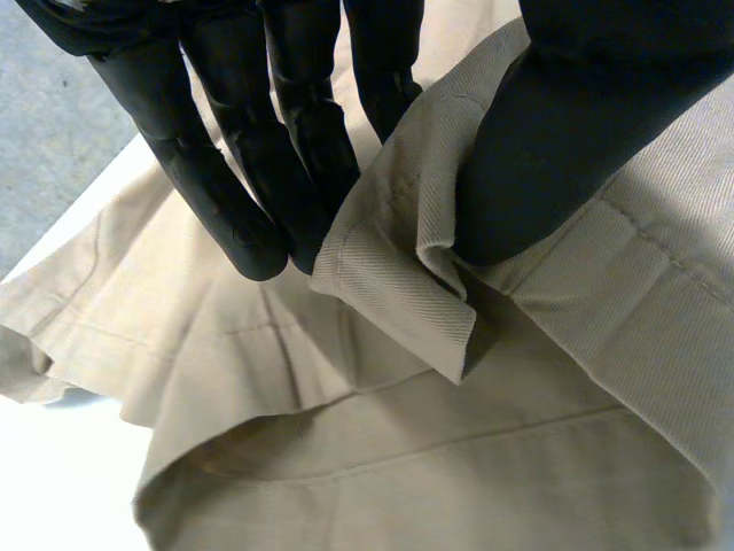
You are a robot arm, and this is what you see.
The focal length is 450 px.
How far away from the viewer does the surface at (26,137) sit, in cm? Digits only.
Answer: 58.4
What's the camera depth reading for the surface at (75,157), in cm? Digits only.
Answer: 62.2
Need depth of the surface at (64,215) from the camera. Report lengths in cm. Digits only.
Answer: 63.0
Give an estimate of the distance between the surface at (26,137) and the surface at (63,169). Report lengths in cm. Digits only.
Answer: 5.5
Depth reading at the surface at (49,212), in cm? Digits only.
Answer: 63.6
How far away does the surface at (61,75) sit from the point where this was shot, in cm? Digits only.
Answer: 57.4
From where this photo was taken, how far away is the surface at (63,169), in cm? Digits only.
Answer: 62.2
